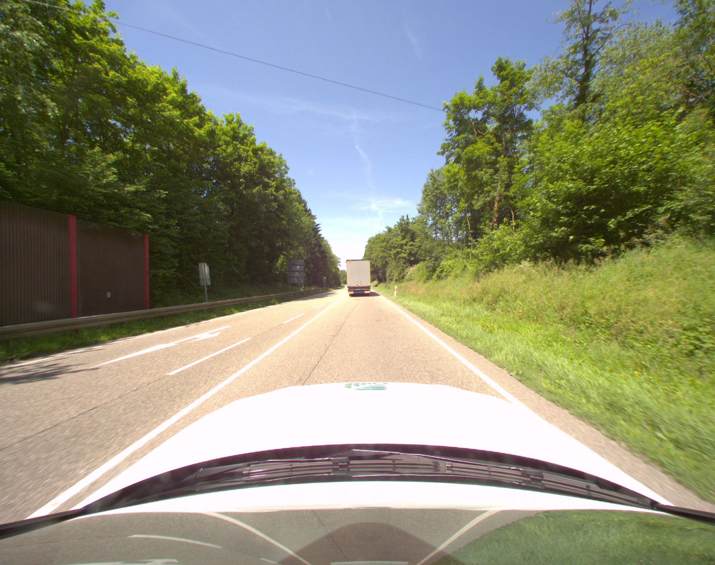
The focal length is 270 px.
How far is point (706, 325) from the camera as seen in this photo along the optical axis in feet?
13.5

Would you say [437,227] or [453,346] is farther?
[437,227]

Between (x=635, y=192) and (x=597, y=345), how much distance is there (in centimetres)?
536

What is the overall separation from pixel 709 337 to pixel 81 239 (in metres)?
16.5

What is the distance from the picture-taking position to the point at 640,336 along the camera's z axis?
4.70m

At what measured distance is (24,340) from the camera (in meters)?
6.94

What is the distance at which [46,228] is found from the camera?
862cm

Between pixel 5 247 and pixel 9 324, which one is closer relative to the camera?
pixel 9 324

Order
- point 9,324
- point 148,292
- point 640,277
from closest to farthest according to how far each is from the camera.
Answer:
point 640,277 < point 9,324 < point 148,292

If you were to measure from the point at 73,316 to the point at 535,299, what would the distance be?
1562 cm

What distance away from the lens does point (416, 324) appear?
946cm

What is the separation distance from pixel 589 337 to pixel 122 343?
12.0 metres

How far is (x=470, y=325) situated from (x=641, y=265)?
413 centimetres

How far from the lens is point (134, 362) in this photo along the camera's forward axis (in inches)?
220

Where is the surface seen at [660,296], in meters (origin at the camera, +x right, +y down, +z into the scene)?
(5.60, 0.30, 5.02)

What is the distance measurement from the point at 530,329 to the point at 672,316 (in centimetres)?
282

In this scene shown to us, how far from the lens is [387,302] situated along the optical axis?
19.9 meters

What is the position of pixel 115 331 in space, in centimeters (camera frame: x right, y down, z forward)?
(-824, 165, 891)

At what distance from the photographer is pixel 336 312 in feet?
44.8

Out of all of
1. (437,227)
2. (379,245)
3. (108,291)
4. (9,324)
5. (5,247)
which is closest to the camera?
(9,324)

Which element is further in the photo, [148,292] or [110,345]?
[148,292]

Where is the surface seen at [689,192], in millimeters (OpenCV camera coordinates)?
(7742, -2068, 6330)

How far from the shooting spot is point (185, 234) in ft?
55.5
